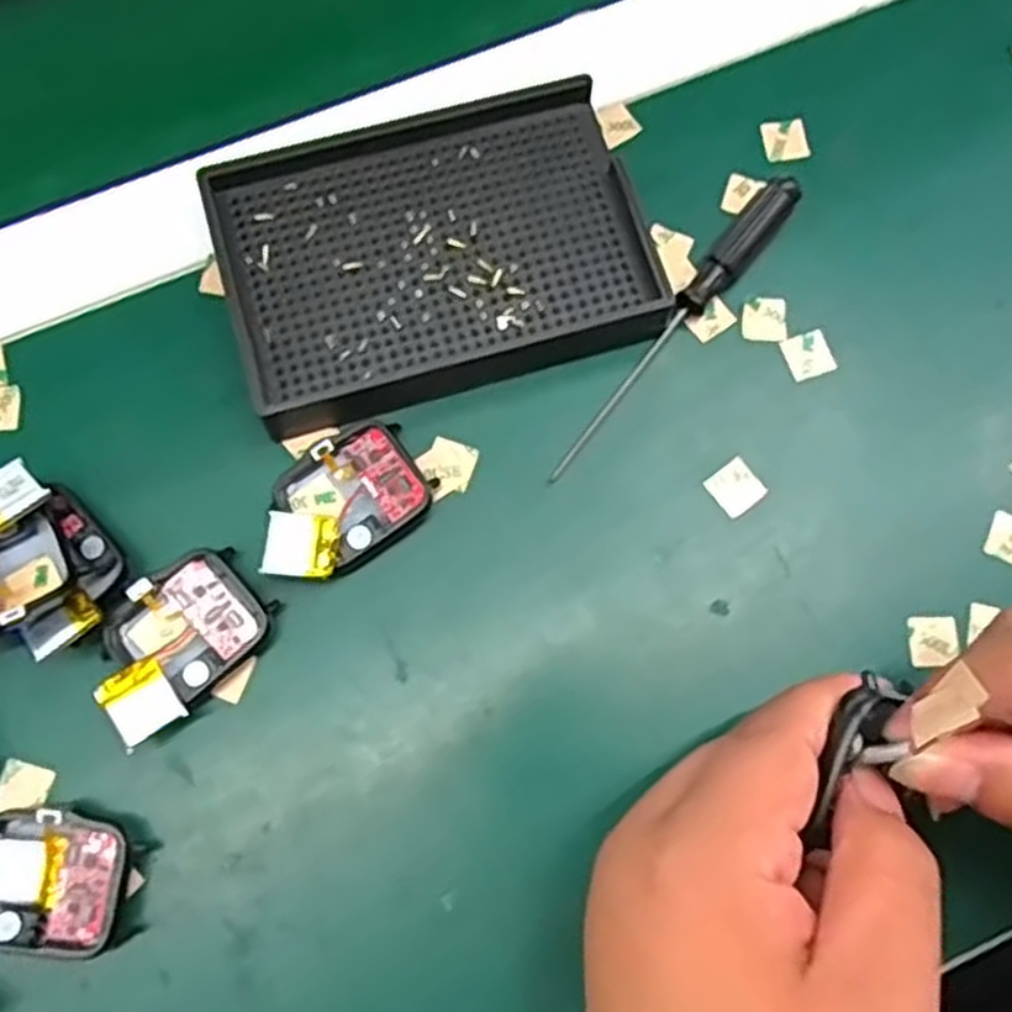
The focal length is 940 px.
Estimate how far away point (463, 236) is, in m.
0.30
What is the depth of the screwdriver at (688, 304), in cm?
31.3
